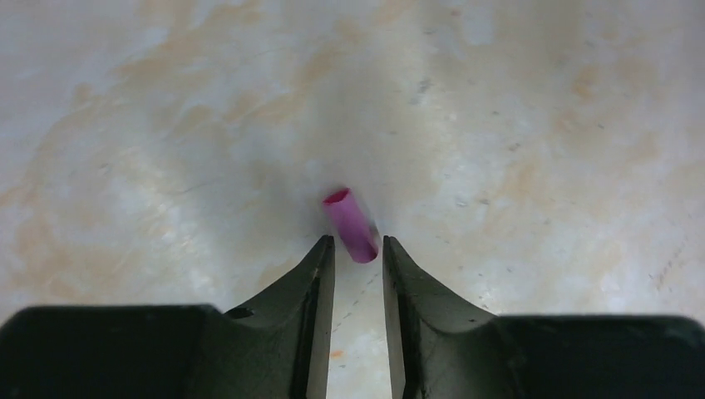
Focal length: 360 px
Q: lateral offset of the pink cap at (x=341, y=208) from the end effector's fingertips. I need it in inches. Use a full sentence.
Lining my fingers up with the pink cap at (x=341, y=208) takes a sideways move of 0.3 inches to the left.
